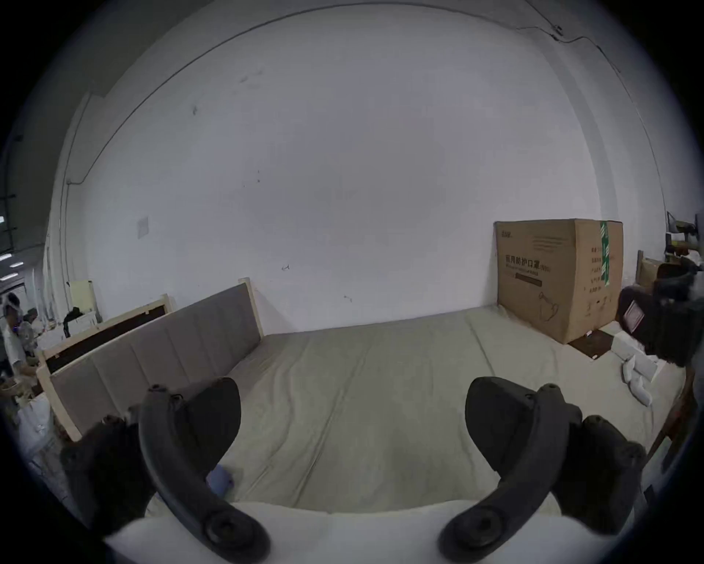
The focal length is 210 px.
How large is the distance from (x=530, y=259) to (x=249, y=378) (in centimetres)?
138.9

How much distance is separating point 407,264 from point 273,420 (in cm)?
95.9

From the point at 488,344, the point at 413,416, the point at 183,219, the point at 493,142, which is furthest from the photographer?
the point at 183,219

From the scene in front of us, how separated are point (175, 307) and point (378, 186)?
175.4cm

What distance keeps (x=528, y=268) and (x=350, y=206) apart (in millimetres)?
978

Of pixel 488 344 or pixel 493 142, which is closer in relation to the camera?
pixel 488 344

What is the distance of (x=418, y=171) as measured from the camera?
39.30 inches

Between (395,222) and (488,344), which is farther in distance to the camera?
(395,222)

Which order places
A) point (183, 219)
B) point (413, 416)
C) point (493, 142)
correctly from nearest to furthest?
point (413, 416) → point (493, 142) → point (183, 219)

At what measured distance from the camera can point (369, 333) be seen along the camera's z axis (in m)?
1.060

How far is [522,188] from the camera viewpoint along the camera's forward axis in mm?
943

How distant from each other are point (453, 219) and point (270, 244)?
1.049 metres

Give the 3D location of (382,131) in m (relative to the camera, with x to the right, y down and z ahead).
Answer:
(0.166, -0.843, 0.956)

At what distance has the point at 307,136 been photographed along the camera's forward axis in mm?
990

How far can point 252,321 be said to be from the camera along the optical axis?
113.8 centimetres

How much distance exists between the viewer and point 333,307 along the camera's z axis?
1.193 metres

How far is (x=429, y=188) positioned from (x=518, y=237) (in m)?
0.547

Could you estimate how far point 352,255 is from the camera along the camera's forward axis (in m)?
1.125

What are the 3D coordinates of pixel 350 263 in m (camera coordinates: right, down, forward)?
(-0.011, -0.108, 1.134)

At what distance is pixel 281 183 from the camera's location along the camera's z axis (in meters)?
1.063

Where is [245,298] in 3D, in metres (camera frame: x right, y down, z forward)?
(-0.618, 0.091, 1.100)

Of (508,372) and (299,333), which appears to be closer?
(508,372)

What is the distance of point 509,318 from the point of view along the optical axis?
87.7cm
